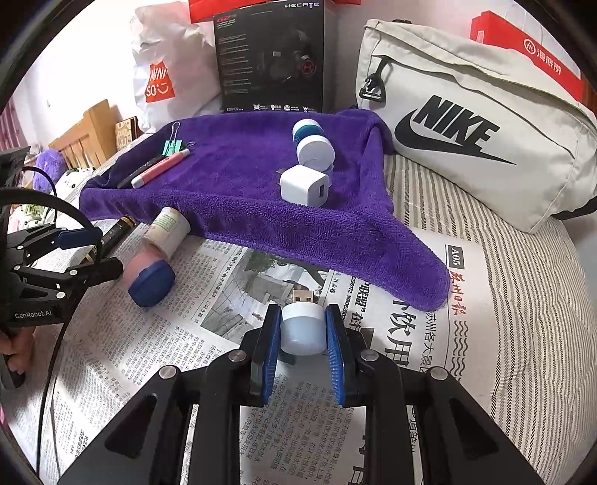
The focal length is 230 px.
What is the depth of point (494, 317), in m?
0.113
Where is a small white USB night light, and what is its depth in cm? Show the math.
Position in the image: (302, 328)
Edge pixels: (281, 323), (325, 323)
Size in pixels = 325 - 281 = 44 px
True size ≈ 2.1 cm
Distance = focal length · true size / size in pixels = 230 · 2.1 / 44 = 11.0 cm
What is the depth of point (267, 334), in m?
0.093
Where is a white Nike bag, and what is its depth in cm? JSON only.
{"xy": [478, 123], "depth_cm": 15.3}
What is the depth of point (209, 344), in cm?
11.5
